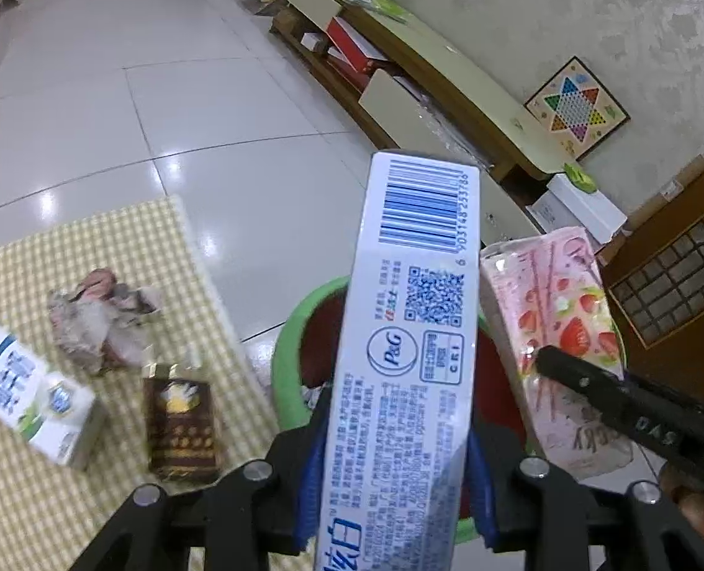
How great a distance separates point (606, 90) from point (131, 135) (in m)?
1.518

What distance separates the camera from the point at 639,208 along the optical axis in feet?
3.369

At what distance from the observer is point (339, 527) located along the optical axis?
7.8 cm

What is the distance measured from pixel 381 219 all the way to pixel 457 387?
0.051 m

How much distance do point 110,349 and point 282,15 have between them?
6.233 feet

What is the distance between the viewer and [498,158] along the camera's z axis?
1011 millimetres

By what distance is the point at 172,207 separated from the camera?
327 mm

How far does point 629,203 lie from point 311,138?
113.2cm

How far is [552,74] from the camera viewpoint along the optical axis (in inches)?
43.39

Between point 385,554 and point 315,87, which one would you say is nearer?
point 385,554

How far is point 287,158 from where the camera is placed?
3.698 ft

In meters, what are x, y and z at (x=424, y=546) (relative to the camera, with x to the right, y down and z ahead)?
(0.016, 0.064, 0.077)

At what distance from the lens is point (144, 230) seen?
0.990 ft

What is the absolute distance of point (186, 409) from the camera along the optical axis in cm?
21.9

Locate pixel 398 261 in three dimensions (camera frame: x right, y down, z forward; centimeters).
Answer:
(1.3, -0.7, 10.5)

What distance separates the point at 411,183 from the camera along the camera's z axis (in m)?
0.114

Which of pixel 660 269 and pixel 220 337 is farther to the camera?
pixel 660 269

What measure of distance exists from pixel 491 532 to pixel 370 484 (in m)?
0.033

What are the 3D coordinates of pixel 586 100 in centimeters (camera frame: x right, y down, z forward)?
(79.0, -66.4, 102.9)

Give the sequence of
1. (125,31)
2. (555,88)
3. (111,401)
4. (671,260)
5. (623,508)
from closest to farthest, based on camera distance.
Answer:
1. (623,508)
2. (111,401)
3. (671,260)
4. (555,88)
5. (125,31)

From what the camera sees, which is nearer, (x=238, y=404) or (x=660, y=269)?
(x=238, y=404)

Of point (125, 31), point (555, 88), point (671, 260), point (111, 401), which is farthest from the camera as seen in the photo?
point (125, 31)

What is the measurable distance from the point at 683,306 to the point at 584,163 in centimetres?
62.5
